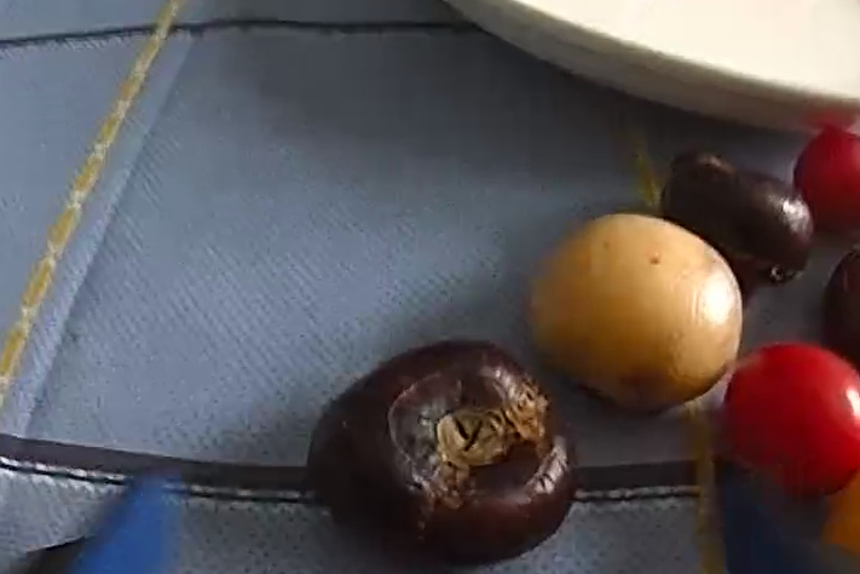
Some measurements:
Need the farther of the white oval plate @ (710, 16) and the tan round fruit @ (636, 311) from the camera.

Probably the white oval plate.

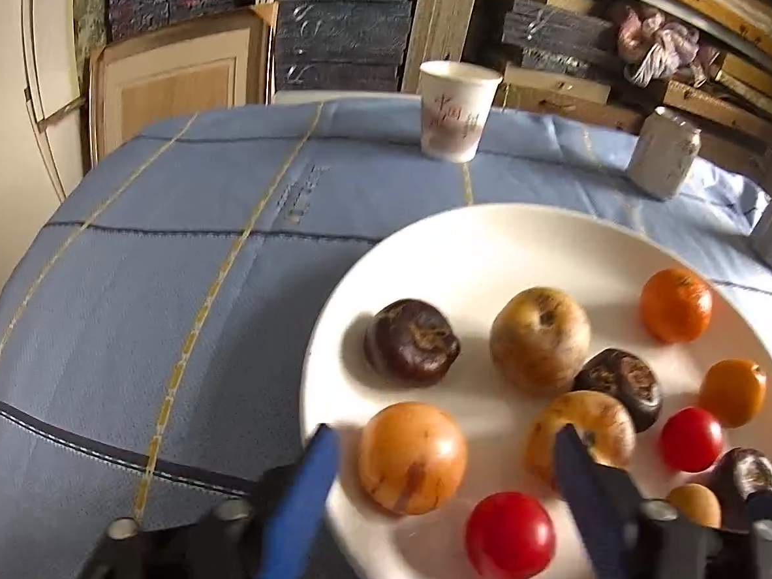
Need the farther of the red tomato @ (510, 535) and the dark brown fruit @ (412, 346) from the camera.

Probably the dark brown fruit.

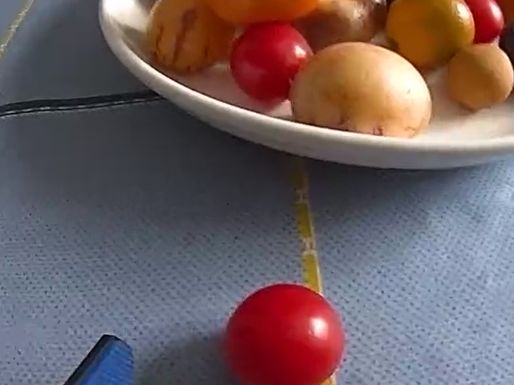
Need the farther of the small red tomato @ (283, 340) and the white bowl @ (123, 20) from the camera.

Probably the white bowl.

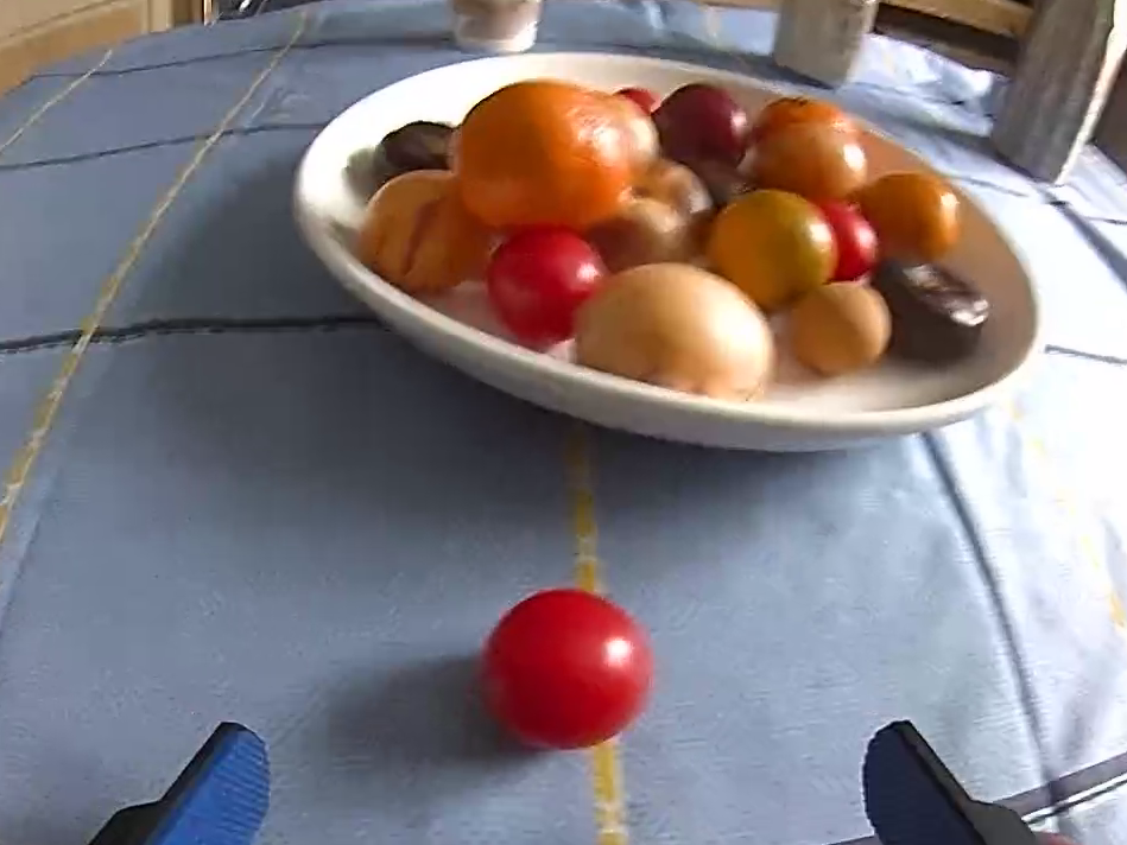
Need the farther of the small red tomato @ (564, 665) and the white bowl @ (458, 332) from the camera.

Probably the white bowl.

